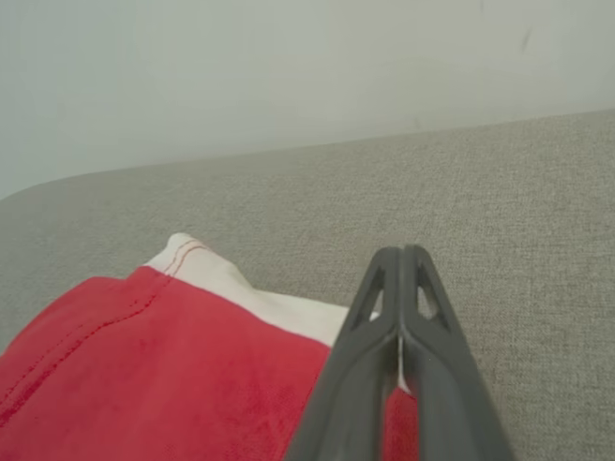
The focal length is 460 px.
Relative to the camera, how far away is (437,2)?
0.388 metres

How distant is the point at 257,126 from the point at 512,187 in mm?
387

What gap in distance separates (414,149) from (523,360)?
187 millimetres

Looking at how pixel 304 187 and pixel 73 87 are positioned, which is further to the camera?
pixel 73 87

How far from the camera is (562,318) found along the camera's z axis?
0.484ft

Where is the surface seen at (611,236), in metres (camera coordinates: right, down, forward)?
(0.122, 0.002, 0.165)

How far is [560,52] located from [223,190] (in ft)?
0.990

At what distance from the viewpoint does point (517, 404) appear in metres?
0.133

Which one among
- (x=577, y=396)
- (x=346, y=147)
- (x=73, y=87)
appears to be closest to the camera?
(x=577, y=396)

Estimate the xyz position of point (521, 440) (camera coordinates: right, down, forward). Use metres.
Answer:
(0.063, 0.063, 0.124)

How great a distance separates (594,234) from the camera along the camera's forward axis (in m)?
0.170

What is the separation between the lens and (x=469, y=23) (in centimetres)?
38.6

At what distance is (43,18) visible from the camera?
0.592 m

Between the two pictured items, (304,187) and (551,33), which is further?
(551,33)

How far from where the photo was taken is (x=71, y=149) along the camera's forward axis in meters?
0.728

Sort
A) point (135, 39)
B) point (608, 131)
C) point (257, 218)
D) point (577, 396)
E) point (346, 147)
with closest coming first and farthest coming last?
point (577, 396)
point (608, 131)
point (257, 218)
point (346, 147)
point (135, 39)

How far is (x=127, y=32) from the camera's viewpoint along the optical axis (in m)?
0.553

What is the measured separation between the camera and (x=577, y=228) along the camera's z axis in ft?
0.580

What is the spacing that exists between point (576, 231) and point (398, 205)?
9.8cm

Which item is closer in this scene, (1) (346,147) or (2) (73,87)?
(1) (346,147)

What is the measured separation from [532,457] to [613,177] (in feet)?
0.466

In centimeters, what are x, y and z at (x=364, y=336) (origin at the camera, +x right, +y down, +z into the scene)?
(1.0, 1.9, 8.1)
